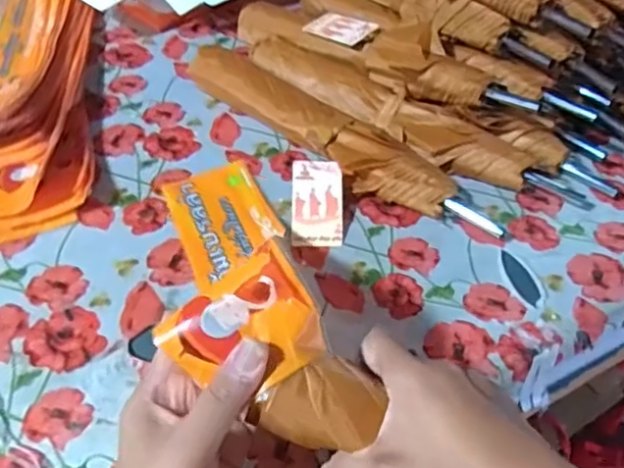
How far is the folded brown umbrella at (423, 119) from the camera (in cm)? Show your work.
Edges: (250, 49), (549, 171)
Real size ≈ 29.9 cm
Size in pixels = √((549 - 250)² + (171 - 49)²) = 323 px
Focal length ≈ 600 px
Distance = focal length · real size / size in pixels = 600 · 29.9 / 323 = 55.5 cm
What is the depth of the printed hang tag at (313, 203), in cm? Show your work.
Edges: (317, 160), (317, 247)
Real size ≈ 7.0 cm
Size in pixels = 247 - 160 = 87 px
Distance = focal length · real size / size in pixels = 600 · 7.0 / 87 = 48.3 cm
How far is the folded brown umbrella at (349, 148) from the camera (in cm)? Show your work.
Edges: (199, 47), (500, 237)
Real size ≈ 31.9 cm
Size in pixels = √((500 - 199)² + (237 - 47)²) = 356 px
Distance = focal length · real size / size in pixels = 600 · 31.9 / 356 = 53.8 cm
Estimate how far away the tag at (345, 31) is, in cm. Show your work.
Edges: (302, 31), (379, 26)
Real size ≈ 7.6 cm
Size in pixels = √((379 - 302)² + (31 - 26)²) = 77 px
Distance = focal length · real size / size in pixels = 600 · 7.6 / 77 = 59.2 cm
